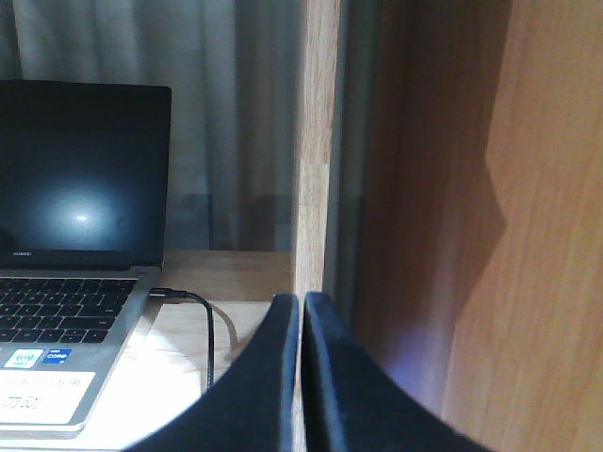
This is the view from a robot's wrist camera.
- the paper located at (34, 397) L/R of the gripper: left
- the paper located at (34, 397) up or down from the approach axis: down
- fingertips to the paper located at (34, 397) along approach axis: 0.169 metres
